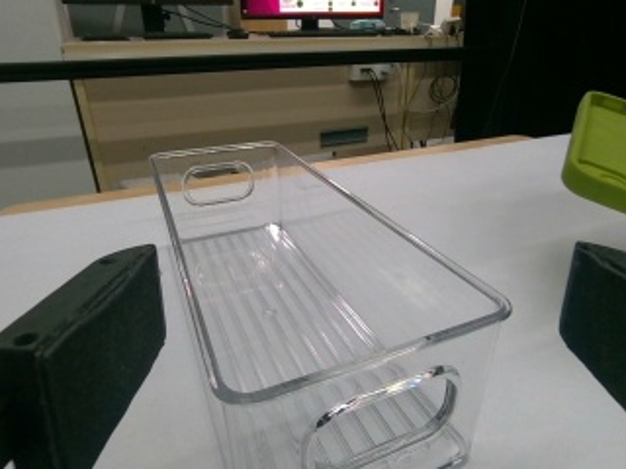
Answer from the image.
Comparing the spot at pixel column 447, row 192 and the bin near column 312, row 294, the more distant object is the spot at pixel column 447, row 192.
